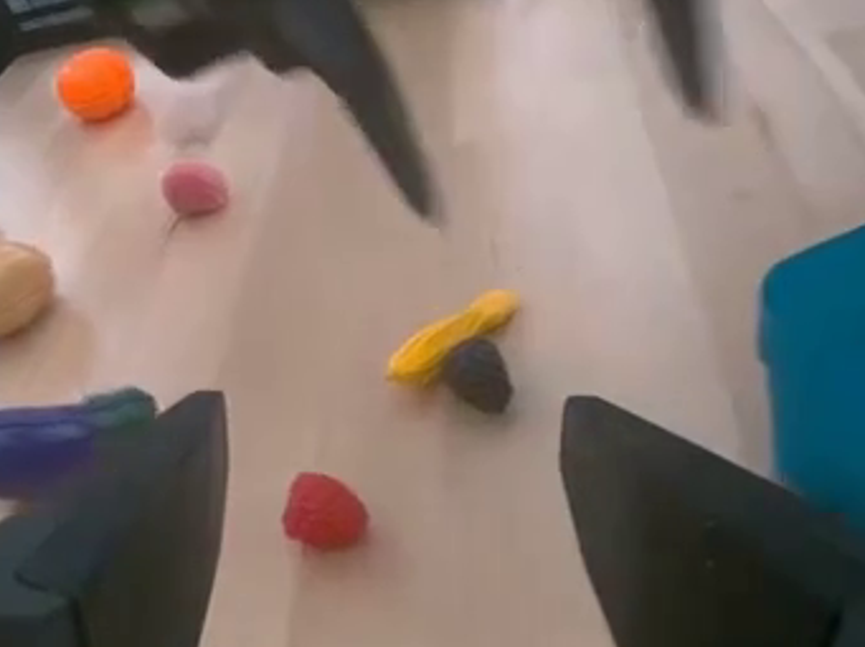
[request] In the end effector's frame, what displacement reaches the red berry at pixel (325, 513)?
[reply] Left: 0.7 centimeters / down: 9.5 centimeters / forward: 12.8 centimeters.
